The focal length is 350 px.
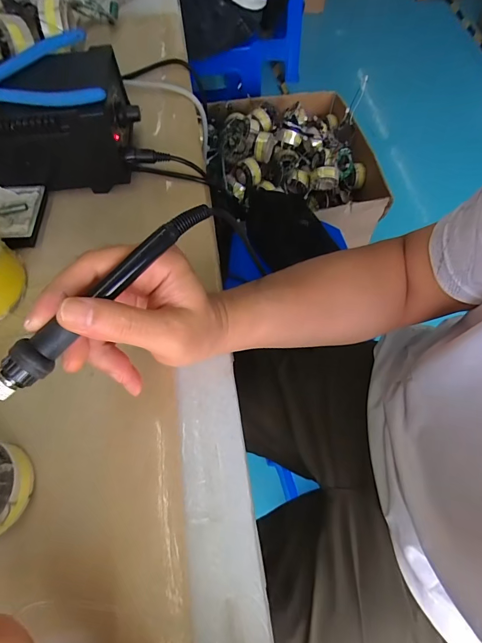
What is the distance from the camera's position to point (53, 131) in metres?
0.31

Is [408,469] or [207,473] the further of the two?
[408,469]

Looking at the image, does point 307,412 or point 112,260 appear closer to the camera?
point 112,260

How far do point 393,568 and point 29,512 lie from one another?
1.161 ft

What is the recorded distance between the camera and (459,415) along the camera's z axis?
323 mm

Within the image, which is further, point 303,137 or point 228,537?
point 303,137

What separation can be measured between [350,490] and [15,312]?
0.40 m

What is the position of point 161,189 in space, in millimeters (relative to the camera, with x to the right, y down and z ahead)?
(-89, -148, 386)

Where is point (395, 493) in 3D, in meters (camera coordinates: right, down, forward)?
(0.161, 0.180, 0.381)

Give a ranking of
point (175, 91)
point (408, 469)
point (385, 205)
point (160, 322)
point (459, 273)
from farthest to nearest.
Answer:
point (385, 205)
point (175, 91)
point (408, 469)
point (459, 273)
point (160, 322)

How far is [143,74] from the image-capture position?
46.0 centimetres

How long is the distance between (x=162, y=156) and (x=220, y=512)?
338mm

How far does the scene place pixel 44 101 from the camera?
1.005 ft

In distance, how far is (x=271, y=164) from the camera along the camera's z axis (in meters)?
0.92

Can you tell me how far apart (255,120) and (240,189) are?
8.85 inches

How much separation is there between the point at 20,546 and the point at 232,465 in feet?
0.51

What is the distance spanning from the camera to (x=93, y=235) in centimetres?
35.2

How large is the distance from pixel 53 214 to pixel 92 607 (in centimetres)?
34.0

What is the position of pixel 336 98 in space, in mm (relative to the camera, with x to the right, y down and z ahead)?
(273, -646, 1016)

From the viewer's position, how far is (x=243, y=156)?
84.8 centimetres

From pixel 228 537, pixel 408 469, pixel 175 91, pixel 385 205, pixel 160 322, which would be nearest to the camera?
pixel 160 322

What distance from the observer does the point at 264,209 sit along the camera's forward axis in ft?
2.00

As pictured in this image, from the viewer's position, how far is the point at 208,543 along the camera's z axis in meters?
0.25
